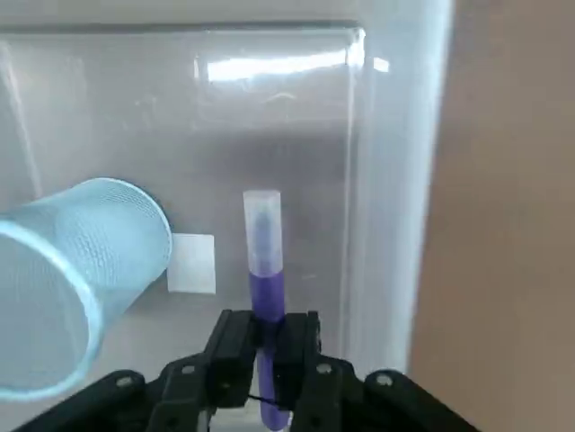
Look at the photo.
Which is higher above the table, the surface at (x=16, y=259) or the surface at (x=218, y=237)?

surface at (x=16, y=259)

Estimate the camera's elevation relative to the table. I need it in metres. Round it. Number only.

0.22

